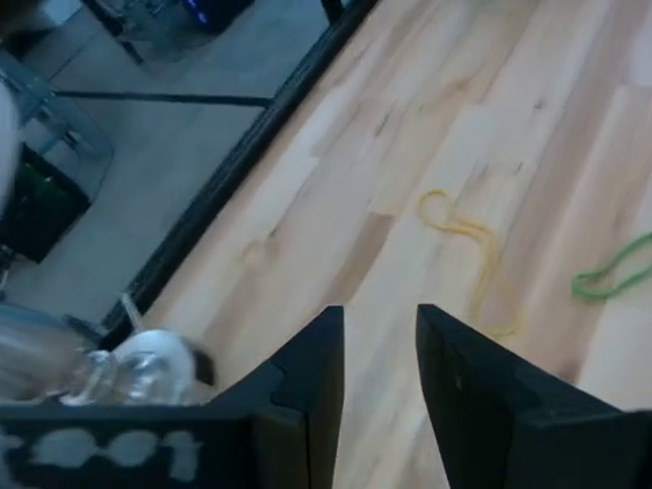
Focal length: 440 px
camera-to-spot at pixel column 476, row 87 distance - 44.9 cm
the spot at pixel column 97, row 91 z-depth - 376.0 cm
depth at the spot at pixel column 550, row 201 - 33.6 cm
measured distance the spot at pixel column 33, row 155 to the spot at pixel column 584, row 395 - 294.9 cm
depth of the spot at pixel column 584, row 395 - 6.1 cm
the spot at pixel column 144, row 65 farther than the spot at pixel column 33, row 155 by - 116.6 cm
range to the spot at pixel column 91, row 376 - 32.9 cm
